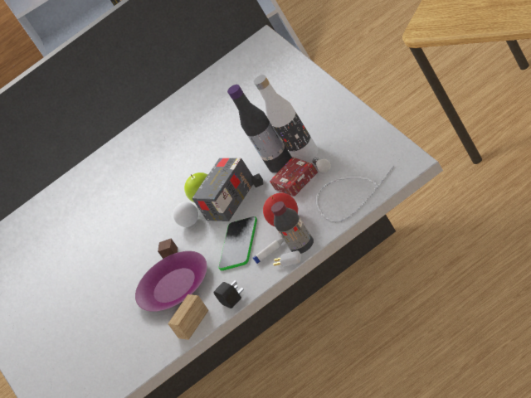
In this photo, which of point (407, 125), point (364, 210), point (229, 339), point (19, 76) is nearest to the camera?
point (364, 210)

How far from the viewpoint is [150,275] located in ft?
13.965

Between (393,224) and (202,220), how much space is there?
3.485ft

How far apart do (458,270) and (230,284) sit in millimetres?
1125

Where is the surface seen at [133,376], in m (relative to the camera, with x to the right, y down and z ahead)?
(-0.275, 0.372, 4.047)

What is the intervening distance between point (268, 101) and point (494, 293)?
982 millimetres

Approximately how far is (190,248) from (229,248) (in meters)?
0.121

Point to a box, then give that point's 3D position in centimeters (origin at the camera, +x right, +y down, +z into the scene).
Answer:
(294, 177), at (6.3, -4.8, 424.8)

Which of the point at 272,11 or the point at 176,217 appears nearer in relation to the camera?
the point at 176,217

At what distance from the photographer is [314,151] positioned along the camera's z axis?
4.312 m

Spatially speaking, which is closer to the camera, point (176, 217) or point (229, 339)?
point (176, 217)

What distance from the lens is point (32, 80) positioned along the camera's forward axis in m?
4.627

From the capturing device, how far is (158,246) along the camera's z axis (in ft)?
14.080

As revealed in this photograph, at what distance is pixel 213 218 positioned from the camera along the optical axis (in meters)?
4.312

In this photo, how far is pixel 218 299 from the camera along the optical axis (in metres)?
4.072

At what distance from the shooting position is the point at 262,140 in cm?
428.2

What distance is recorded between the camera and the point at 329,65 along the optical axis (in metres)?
6.005

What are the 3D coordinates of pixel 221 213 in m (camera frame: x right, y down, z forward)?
(-0.096, 0.032, 4.279)
